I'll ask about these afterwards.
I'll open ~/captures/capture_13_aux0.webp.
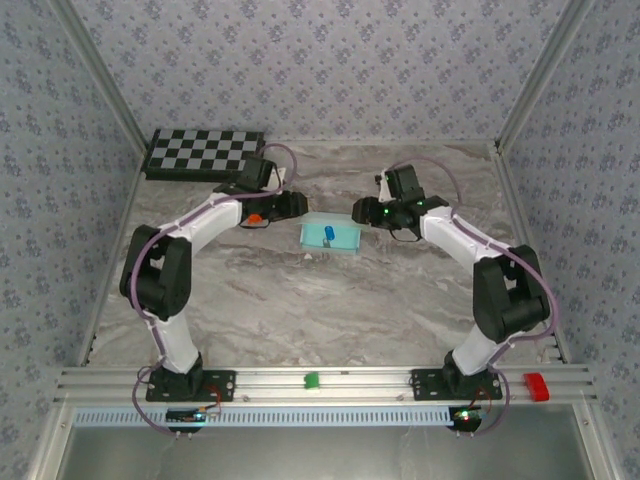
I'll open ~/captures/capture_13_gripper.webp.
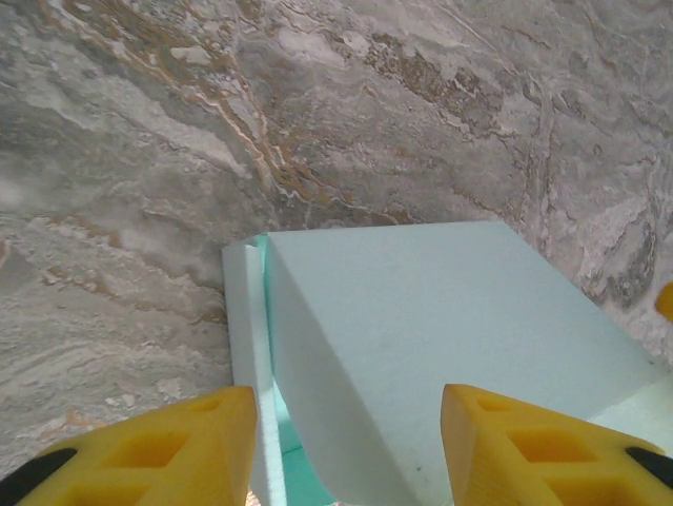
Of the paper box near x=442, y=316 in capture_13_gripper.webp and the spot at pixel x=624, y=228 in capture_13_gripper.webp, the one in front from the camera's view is the paper box near x=442, y=316 in capture_13_gripper.webp.
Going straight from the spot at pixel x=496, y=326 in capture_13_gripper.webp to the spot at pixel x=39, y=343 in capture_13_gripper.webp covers seven inches.
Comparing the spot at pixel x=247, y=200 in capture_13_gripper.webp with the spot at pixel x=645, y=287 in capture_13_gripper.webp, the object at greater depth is the spot at pixel x=645, y=287 in capture_13_gripper.webp.
